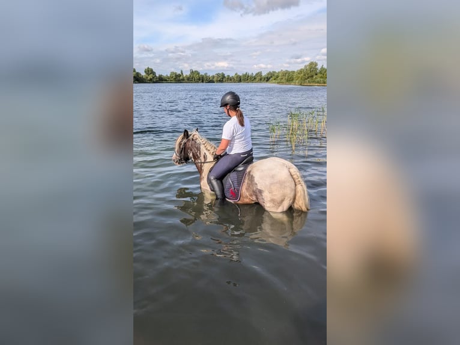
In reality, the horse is 0.58 m wide.
